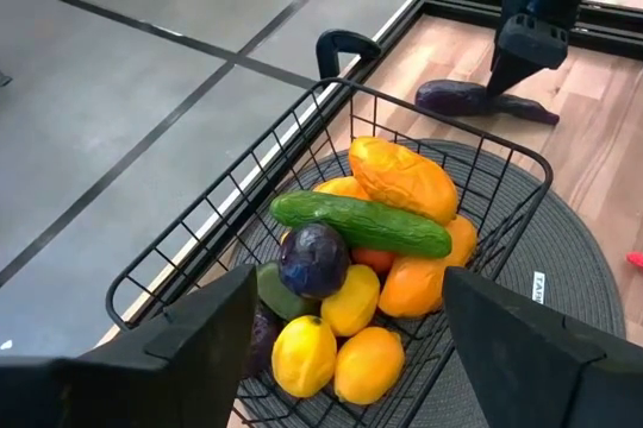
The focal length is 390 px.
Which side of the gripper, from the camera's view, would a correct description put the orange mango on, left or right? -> right
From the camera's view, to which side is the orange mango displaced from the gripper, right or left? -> right
